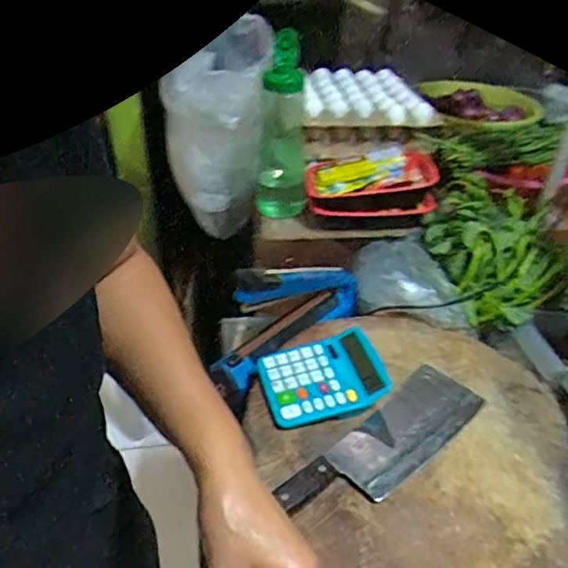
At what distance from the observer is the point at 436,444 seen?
0.612m

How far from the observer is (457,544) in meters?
0.535

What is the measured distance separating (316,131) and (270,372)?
20.04 inches

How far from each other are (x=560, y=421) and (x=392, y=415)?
0.695 ft

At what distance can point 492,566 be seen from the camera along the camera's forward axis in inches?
20.36

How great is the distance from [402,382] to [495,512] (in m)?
0.188

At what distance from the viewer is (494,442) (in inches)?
24.83

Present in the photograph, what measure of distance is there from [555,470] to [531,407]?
8.7 cm

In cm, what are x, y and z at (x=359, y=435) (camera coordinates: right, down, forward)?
(8.9, 17.8, 63.1)

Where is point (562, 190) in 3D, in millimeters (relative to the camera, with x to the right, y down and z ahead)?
(452, -151, 869)

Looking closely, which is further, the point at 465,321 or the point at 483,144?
the point at 483,144

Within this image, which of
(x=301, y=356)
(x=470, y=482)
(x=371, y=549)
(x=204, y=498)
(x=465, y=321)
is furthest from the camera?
(x=465, y=321)

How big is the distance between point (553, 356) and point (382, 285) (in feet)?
0.846

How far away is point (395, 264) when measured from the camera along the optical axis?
826 millimetres

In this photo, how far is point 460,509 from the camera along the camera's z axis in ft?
1.843

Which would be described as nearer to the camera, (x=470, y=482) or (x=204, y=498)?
(x=204, y=498)

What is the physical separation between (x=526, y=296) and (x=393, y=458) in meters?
0.332

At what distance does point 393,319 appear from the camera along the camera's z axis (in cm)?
79.3

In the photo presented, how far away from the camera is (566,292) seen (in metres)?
0.895

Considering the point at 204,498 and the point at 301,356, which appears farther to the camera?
the point at 301,356

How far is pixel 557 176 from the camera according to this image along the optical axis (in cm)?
82.7

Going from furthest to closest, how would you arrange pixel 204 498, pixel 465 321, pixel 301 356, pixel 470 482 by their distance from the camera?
pixel 465 321, pixel 301 356, pixel 470 482, pixel 204 498

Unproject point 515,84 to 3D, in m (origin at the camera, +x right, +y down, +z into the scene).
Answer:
(0.603, -0.522, 1.401)
